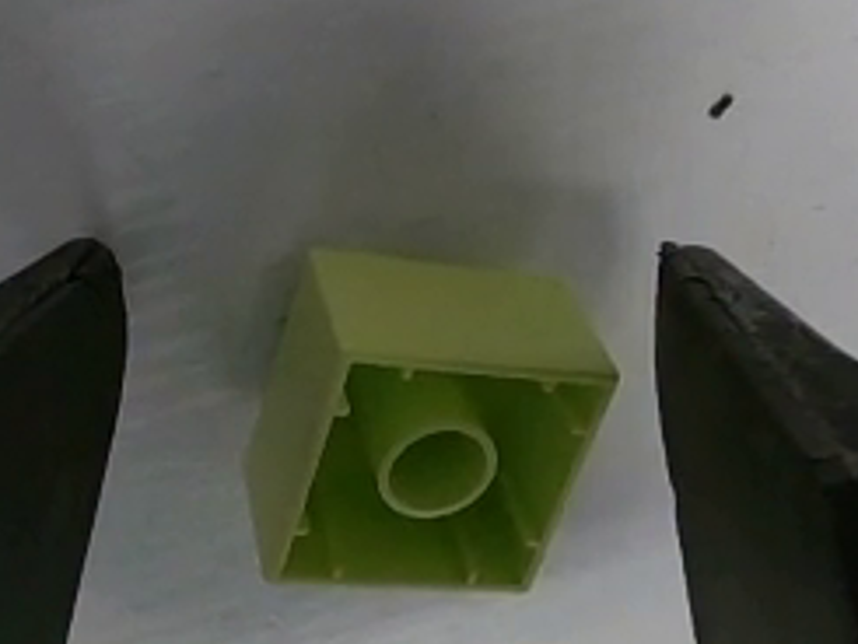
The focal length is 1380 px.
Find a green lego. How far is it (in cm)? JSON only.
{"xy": [439, 397], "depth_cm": 14.7}
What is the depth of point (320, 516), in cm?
15.2
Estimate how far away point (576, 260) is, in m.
0.17
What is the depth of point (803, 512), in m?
0.09
